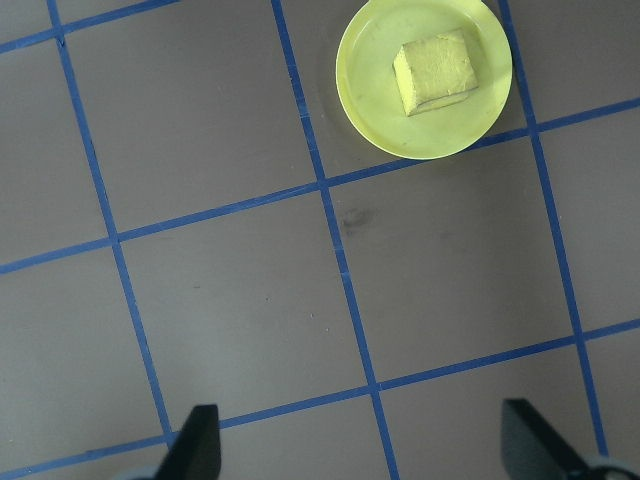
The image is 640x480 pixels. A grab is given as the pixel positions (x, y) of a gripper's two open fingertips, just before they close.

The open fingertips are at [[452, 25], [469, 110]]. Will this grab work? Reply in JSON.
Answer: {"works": true}

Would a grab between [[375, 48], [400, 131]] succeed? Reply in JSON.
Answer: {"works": false, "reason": "slips"}

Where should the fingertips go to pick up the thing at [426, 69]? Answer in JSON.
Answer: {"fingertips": [[420, 33], [445, 117]]}

